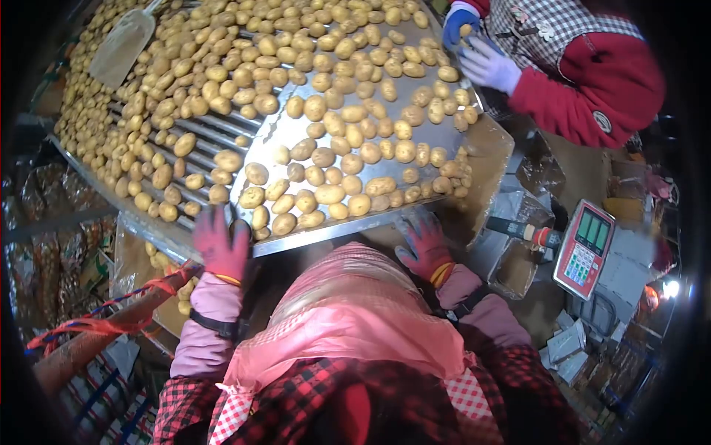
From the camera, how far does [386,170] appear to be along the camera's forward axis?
49.1 centimetres

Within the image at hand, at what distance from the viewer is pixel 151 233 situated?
0.382m

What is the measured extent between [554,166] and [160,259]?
219.8 centimetres

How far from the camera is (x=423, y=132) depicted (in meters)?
0.504

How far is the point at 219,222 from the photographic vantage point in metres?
0.378

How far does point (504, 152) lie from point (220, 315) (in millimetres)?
867

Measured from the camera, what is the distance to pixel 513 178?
1005 mm

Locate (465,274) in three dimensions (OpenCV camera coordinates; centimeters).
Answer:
(21.7, 9.3, 38.4)

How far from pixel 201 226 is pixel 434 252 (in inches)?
18.59

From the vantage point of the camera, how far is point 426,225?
0.444 metres

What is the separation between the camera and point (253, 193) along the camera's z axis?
41.5cm

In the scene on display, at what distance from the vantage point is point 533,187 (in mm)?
1119

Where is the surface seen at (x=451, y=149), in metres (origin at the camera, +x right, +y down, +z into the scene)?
(0.262, -0.196, 0.525)

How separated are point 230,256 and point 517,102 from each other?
0.636 metres

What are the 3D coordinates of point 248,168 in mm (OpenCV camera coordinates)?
(-197, -112, 405)

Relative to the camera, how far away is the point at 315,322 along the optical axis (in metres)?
0.209
